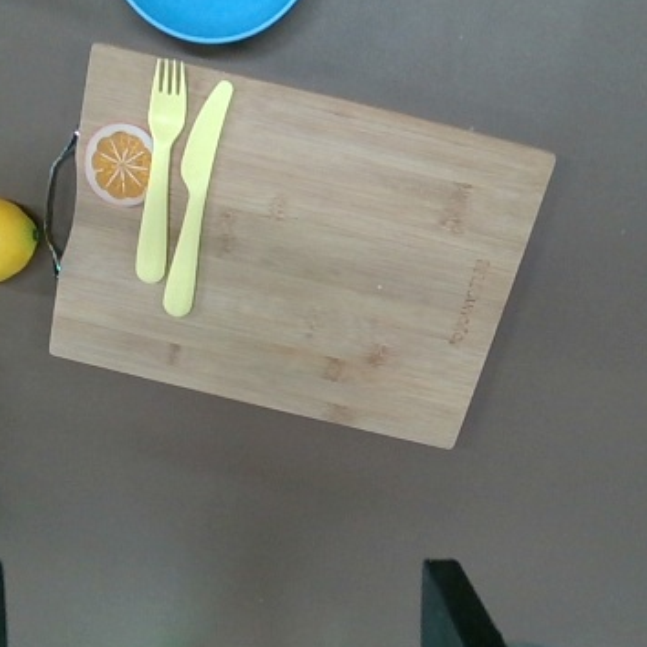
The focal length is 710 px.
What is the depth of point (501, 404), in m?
0.557
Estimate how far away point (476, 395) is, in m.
0.556
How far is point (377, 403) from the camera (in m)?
0.552
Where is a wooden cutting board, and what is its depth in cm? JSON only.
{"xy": [366, 236], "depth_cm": 51.1}
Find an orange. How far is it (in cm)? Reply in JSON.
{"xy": [117, 154], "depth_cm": 49.9}
